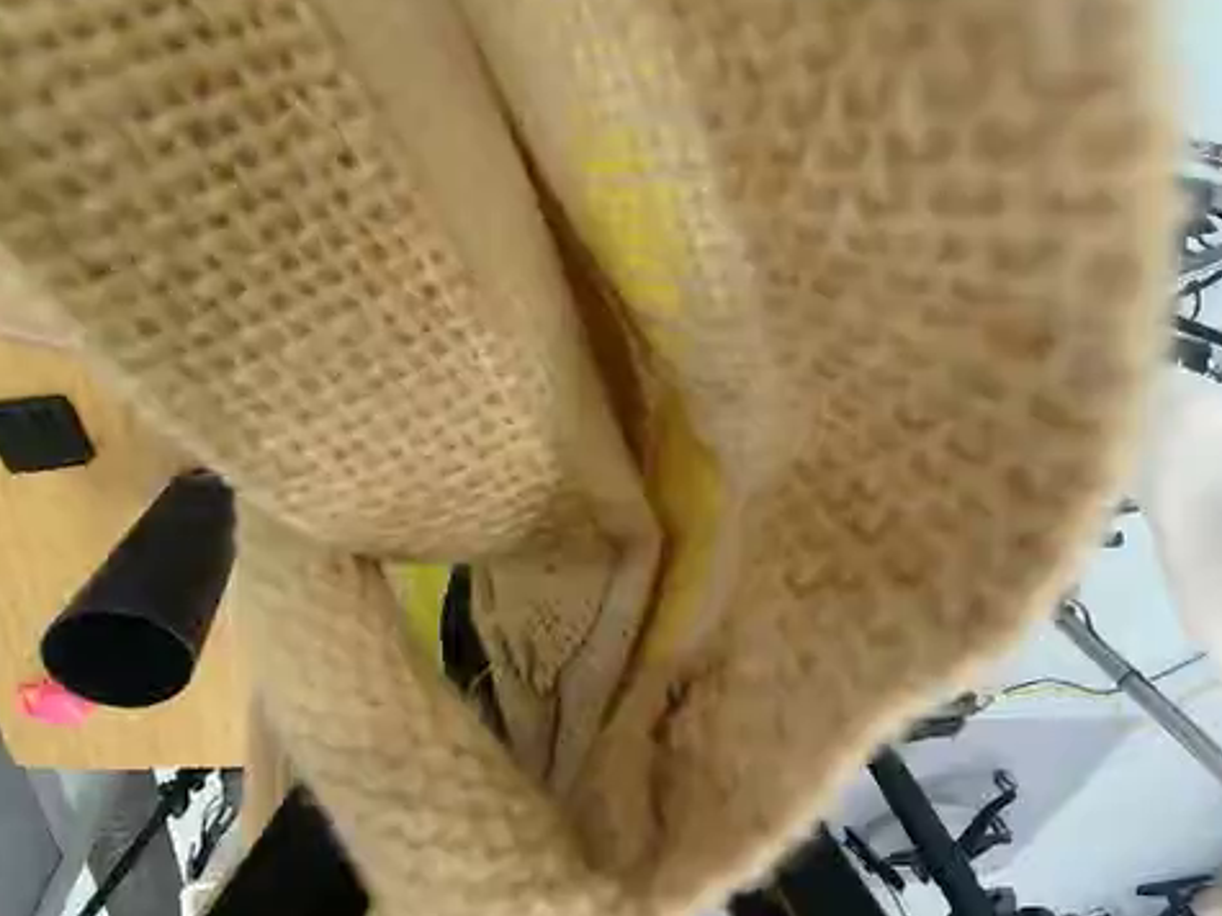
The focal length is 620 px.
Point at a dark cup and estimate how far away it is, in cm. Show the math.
Location: (122, 644)
Endpoints: (110, 557), (205, 635)
Size in the image = √((205 - 110)² + (635 - 557)²) = 123 px
Actual size ≈ 8.1 cm
Depth = focal length · actual size / size in the image = 620 · 8.1 / 123 = 40.8 cm
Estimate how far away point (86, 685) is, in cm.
38.8
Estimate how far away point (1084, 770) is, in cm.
239.1
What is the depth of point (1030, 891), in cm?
289.6
